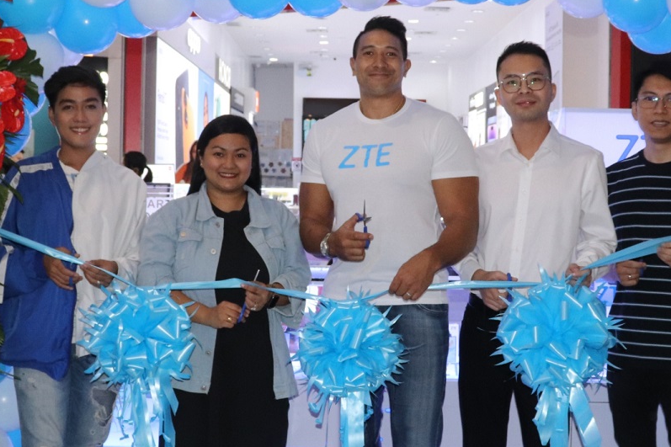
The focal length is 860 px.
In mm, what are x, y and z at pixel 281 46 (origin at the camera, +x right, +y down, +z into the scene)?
(-1210, -3979, 19331)

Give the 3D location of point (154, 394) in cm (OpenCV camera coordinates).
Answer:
(-49, 47, 238)

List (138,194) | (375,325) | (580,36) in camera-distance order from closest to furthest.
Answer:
(375,325)
(138,194)
(580,36)

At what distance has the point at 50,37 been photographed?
9.84ft

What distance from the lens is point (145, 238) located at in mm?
2529

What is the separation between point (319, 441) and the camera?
11.8 feet

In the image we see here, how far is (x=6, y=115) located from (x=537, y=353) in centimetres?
155

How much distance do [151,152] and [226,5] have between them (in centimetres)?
743

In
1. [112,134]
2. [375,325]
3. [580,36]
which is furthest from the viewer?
[112,134]

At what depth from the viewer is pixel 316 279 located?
12.6ft

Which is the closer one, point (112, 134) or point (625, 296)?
point (625, 296)

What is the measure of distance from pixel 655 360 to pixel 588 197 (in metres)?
0.53

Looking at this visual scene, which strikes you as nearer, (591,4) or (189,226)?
(189,226)

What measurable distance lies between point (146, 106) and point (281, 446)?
840 centimetres

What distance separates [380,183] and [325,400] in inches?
24.8

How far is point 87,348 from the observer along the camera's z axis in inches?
95.7

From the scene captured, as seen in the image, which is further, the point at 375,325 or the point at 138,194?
the point at 138,194

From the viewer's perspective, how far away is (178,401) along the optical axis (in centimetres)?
248

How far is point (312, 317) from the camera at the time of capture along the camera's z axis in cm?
241

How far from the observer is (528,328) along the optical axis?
7.47ft

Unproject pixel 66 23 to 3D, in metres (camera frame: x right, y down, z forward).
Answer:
(-0.93, -0.70, 3.01)

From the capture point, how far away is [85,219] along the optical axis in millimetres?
2649

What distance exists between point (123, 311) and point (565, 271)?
126cm
